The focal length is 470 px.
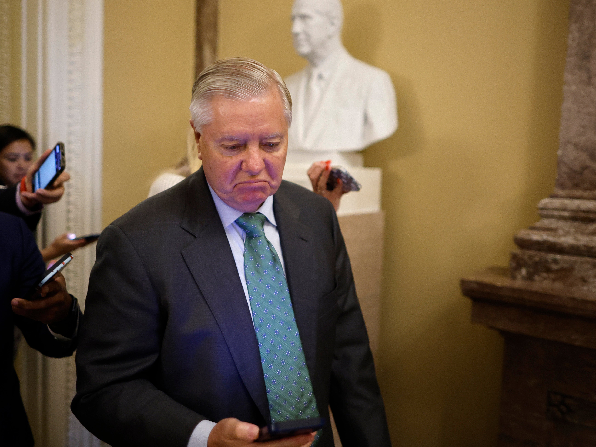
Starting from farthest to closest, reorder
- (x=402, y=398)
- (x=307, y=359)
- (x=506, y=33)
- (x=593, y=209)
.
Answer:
(x=402, y=398) → (x=506, y=33) → (x=593, y=209) → (x=307, y=359)

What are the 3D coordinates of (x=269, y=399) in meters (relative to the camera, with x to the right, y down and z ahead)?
(-0.06, 0.39, 1.05)

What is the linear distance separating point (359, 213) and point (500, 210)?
30.7 inches

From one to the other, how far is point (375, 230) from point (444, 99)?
0.87 m

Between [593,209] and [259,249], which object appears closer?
[259,249]

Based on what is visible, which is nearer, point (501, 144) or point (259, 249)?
point (259, 249)

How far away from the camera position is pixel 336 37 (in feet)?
8.75

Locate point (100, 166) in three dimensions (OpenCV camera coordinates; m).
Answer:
(-1.13, -0.33, 2.70)

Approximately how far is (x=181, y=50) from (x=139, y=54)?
1.61ft

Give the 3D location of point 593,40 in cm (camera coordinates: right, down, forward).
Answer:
(125, -77, 199)

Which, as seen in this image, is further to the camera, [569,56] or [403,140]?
[403,140]

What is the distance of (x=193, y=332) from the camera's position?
39.6 inches

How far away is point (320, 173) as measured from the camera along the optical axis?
1.88m

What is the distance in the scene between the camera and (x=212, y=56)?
3.66 m

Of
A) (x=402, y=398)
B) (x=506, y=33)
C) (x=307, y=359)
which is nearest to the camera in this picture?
(x=307, y=359)

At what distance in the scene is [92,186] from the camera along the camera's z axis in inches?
105

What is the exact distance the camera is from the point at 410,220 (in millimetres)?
2959

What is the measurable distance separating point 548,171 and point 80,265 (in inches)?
102

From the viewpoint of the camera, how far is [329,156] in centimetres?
267

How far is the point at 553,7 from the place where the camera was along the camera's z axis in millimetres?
2395

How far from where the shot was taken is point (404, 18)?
2879 millimetres

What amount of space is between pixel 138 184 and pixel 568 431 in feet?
9.09

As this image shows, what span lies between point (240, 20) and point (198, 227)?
301cm
